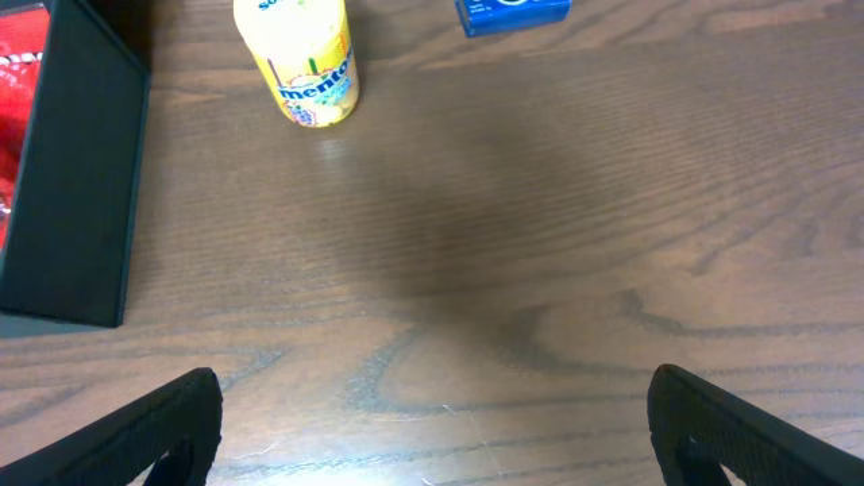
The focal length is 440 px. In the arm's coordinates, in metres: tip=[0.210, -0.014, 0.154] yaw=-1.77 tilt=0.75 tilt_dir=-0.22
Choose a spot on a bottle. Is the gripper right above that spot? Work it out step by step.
Bottle: pixel (294, 34)
Where the gripper would land: (422, 392)
Error right in the image ≈ -0.067 m
Error up in the image ≈ 0.169 m
Image right, in the arm's axes = (cos(yaw), sin(yaw)) = (cos(-1.77), sin(-1.77)) = (-0.198, -0.980)
Image up, in the arm's axes = (-sin(yaw), cos(yaw)) = (0.980, -0.198)
Move = error right * image right + error up * image up = -0.067 * (-0.198, -0.980) + 0.169 * (0.980, -0.198) = (0.179, 0.032) m
Target = tip + move = (0.210, -0.014) + (0.179, 0.032) = (0.389, 0.018) m
Distance to move = sqrt(0.179^2 + 0.032^2) = 0.182 m
Lined up (within 0.02 m)? 0.182 >= 0.02, so no
